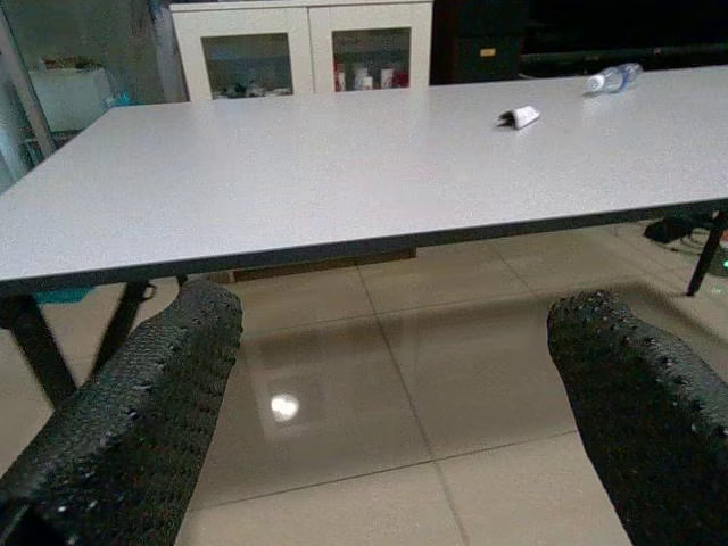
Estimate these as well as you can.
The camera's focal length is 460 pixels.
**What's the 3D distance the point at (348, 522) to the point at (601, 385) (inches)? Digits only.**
36.2

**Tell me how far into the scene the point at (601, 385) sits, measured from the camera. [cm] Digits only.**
8.3

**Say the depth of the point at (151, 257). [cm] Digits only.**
40.7

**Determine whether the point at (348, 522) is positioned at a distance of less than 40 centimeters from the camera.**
No.

